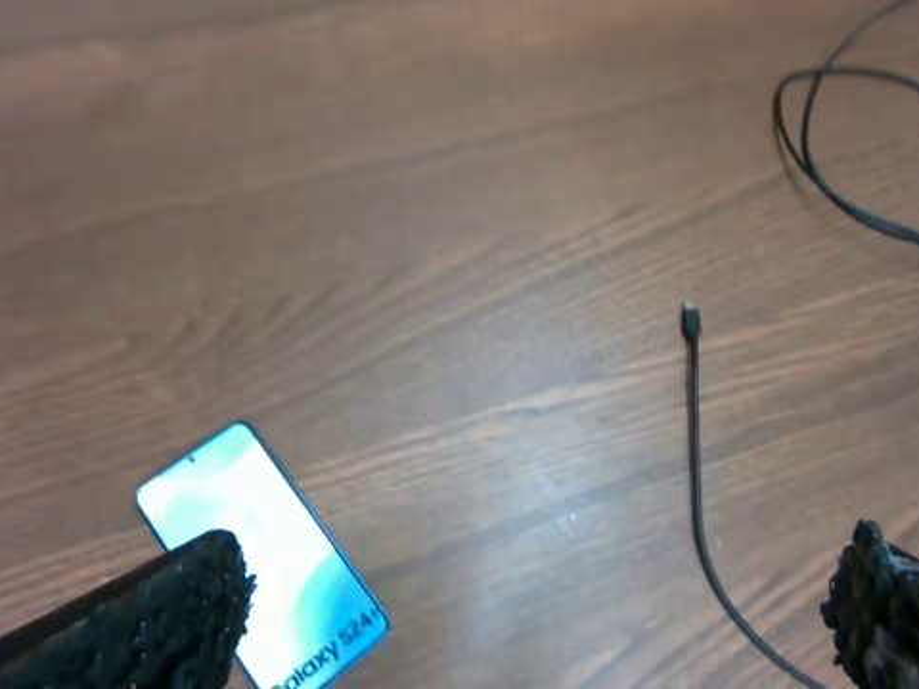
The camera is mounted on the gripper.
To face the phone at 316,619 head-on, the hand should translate 132 mm left and 221 mm down.
